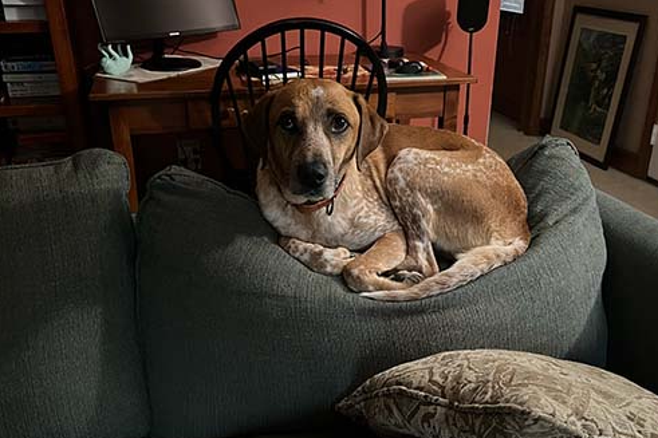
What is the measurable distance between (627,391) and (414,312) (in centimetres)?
44

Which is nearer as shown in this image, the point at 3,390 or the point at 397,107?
the point at 3,390

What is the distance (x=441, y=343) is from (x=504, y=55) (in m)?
5.16

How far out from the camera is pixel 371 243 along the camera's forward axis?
1766 millimetres

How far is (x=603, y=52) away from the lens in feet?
14.8

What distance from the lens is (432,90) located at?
2679 mm

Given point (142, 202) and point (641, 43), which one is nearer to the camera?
point (142, 202)

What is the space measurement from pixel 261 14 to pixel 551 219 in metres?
2.15

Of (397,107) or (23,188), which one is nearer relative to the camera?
(23,188)

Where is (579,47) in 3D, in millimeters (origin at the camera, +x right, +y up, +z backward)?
(1889, 1288, -4786)

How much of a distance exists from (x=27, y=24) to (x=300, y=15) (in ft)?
4.06

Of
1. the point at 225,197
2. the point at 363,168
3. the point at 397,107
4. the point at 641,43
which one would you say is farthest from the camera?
the point at 641,43

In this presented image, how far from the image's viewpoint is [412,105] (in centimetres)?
269

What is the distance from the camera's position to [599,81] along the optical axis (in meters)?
4.56

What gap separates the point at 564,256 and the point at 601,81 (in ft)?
12.0

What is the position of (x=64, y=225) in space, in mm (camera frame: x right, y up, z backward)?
(-535, -15, -1310)

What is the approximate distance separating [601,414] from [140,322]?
0.94 meters

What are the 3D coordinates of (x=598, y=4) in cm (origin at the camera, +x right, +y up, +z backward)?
(196, 156, -464)

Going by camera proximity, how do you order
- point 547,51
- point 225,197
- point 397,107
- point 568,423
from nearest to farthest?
point 568,423 → point 225,197 → point 397,107 → point 547,51

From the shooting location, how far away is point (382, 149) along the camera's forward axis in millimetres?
1943

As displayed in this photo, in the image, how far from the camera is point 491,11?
337 centimetres

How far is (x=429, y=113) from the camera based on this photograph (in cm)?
271

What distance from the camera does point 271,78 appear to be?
2.62m
